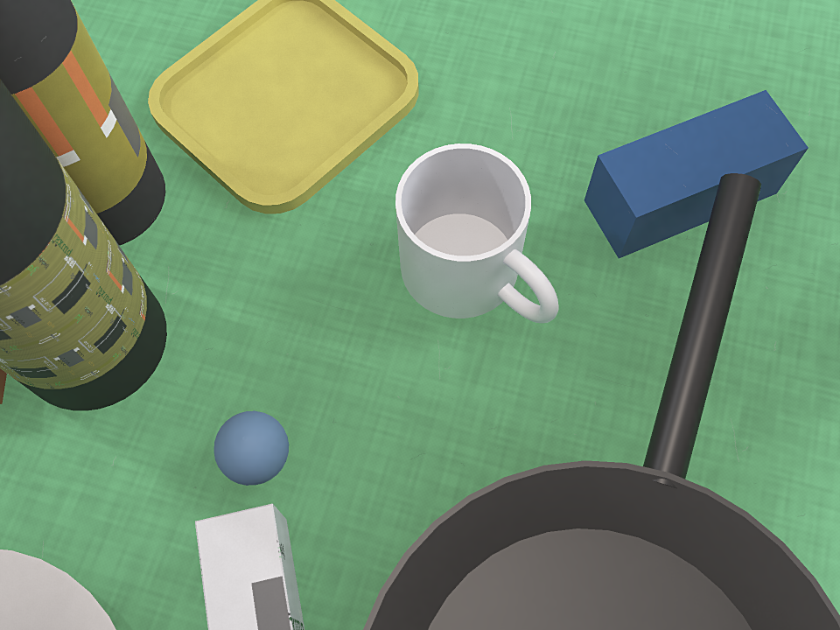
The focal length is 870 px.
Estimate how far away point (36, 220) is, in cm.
35.3
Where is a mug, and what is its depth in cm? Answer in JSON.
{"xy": [467, 221], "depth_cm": 54.0}
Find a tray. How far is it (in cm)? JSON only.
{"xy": [283, 100], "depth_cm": 58.0}
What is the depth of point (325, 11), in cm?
60.9
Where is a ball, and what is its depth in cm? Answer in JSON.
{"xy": [251, 448], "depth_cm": 44.9}
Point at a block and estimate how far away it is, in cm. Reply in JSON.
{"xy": [689, 171], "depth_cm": 49.8}
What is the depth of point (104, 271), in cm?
41.9
